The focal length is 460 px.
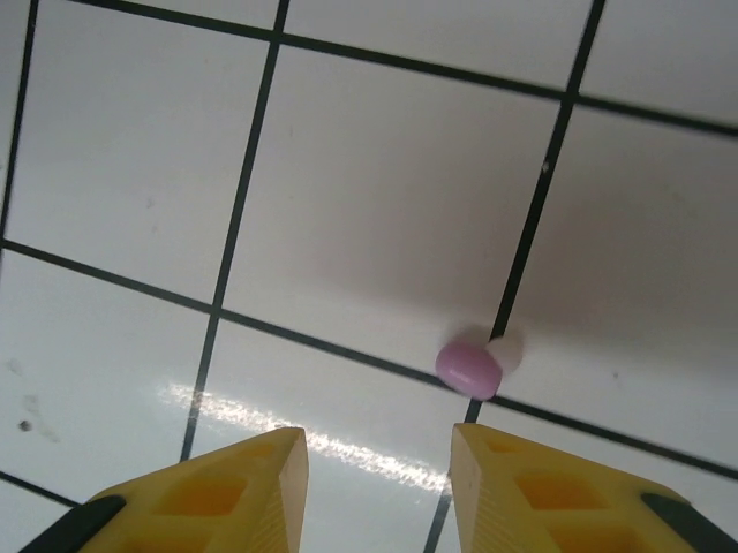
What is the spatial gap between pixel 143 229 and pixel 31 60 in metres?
0.080

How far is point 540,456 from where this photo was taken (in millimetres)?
74

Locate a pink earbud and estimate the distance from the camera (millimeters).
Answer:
(468, 369), 142 millimeters

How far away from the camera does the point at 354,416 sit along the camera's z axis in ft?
0.537

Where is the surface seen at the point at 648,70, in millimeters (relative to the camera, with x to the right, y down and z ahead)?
(85, -64, 136)

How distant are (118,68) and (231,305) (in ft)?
0.323

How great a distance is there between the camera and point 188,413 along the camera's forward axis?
0.176 metres

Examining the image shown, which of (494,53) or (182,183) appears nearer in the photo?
(494,53)

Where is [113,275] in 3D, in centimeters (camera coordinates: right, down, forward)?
(-10.0, -0.2, 17.7)

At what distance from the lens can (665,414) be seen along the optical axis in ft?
0.473

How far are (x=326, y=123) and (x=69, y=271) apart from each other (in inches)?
4.69

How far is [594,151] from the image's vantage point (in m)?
0.141

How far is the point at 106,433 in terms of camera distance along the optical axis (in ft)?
0.605

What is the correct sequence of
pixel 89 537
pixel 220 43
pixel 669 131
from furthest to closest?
pixel 220 43, pixel 669 131, pixel 89 537

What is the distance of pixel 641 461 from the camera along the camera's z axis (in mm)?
147

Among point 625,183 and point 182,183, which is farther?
point 182,183

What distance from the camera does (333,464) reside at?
0.167m

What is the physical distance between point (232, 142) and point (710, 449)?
7.45 inches
